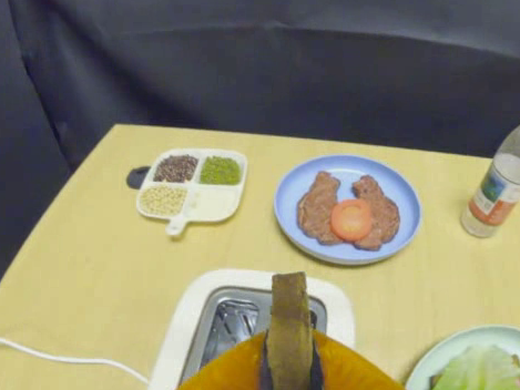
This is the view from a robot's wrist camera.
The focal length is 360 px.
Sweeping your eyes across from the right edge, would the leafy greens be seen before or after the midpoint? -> Before
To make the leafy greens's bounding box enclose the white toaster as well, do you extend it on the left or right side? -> Left
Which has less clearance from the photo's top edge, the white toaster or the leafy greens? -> The white toaster
